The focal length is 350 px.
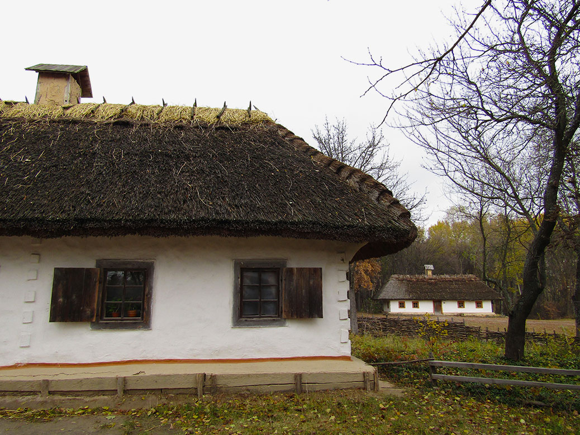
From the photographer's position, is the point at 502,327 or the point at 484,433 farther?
the point at 502,327

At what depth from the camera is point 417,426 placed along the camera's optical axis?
13.5ft

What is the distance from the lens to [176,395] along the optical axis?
4738 millimetres

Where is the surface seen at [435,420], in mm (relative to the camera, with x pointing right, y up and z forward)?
(1783, -2500, 4328)

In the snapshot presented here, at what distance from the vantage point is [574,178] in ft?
17.9

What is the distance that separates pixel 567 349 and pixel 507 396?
16.3 feet

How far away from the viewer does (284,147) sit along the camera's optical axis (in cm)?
725

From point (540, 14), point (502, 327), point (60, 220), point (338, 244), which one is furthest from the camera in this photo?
point (502, 327)

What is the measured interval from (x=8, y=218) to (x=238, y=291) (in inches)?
132

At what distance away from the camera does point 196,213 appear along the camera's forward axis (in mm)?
5074

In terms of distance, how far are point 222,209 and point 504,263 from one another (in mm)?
8898

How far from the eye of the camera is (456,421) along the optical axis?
4340 millimetres

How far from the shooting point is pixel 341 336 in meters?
5.73

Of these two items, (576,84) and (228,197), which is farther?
(228,197)

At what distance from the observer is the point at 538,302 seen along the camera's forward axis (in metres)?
32.9

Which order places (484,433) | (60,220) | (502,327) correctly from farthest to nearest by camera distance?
1. (502,327)
2. (60,220)
3. (484,433)

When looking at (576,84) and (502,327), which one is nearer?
(576,84)

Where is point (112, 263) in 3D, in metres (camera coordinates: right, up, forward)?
(-2.78, -0.73, 5.50)

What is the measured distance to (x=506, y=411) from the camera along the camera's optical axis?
4.78m

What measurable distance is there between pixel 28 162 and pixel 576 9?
24.7 feet

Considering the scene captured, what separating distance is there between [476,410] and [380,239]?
267 centimetres

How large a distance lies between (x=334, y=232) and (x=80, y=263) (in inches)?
156

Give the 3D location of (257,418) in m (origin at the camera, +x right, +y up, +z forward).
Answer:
(-0.39, -2.41, 4.22)
